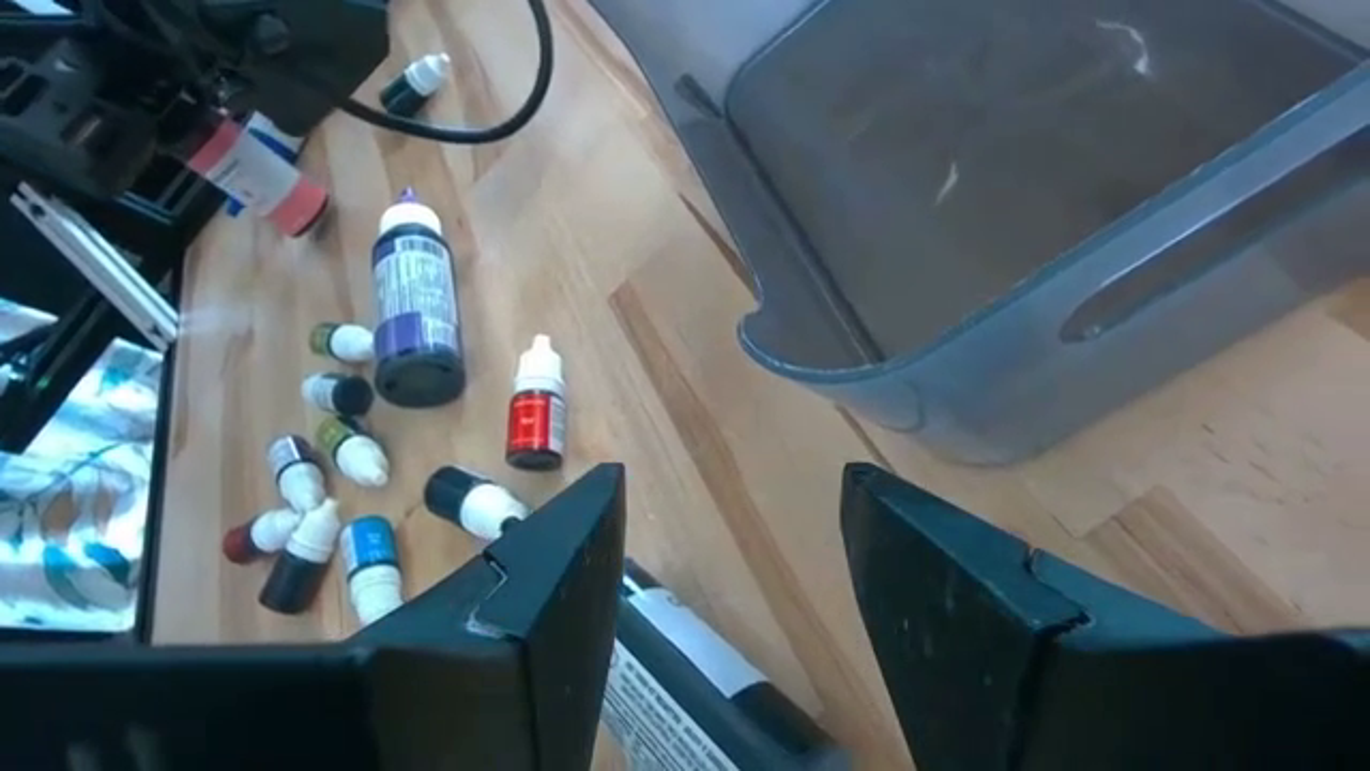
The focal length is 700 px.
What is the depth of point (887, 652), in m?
0.091
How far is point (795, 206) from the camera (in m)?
0.222
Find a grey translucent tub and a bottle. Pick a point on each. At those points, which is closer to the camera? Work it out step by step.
Grey translucent tub: pixel (1039, 189), depth ≈ 17.8 cm
Bottle: pixel (420, 367), depth ≈ 27.0 cm
Depths: 17.8 < 27.0
Closer to the camera: grey translucent tub
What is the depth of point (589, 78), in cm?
31.9
